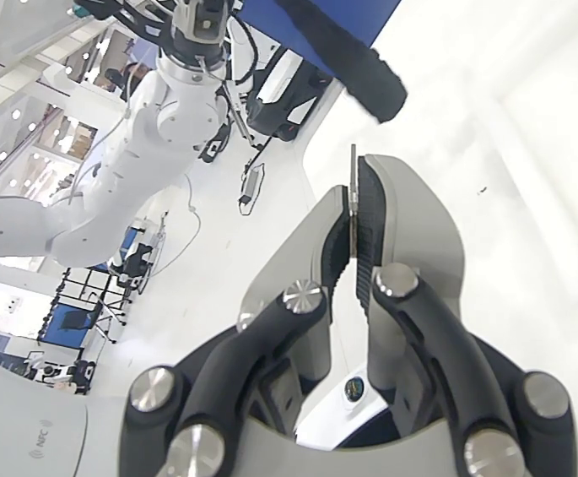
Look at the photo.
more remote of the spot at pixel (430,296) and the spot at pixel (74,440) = The spot at pixel (74,440).
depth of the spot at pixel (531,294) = 12 inches.
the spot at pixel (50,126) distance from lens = 226 inches.
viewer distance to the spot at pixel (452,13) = 21 inches.
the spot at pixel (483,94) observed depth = 15 inches.
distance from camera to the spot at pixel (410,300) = 3 inches.
